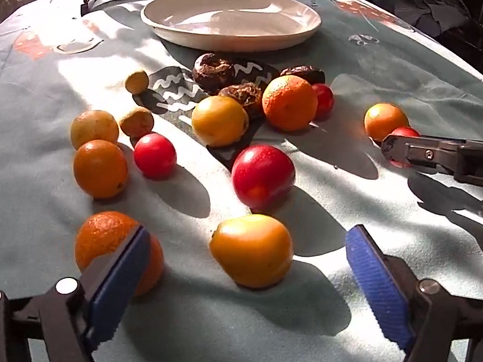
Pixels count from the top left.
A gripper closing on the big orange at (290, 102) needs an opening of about 0.044 m.
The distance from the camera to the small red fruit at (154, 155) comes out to 0.186 m.
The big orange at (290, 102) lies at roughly 0.221 m from the camera.
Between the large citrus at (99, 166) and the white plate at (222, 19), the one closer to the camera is the large citrus.
